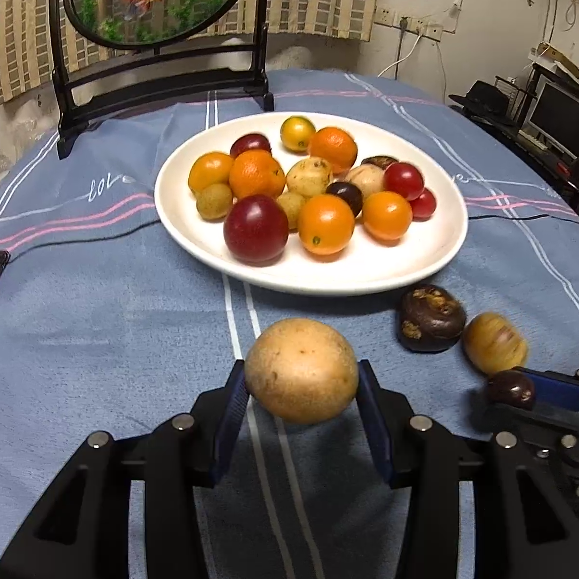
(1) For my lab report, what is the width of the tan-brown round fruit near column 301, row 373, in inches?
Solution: 1.7 inches.
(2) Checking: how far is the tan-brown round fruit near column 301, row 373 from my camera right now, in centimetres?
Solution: 10.0 centimetres.
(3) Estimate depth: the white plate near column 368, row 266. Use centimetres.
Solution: 19.9 centimetres.
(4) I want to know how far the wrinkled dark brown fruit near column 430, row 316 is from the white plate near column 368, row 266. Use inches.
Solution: 2.3 inches.
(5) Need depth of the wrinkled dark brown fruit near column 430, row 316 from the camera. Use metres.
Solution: 0.155 metres.
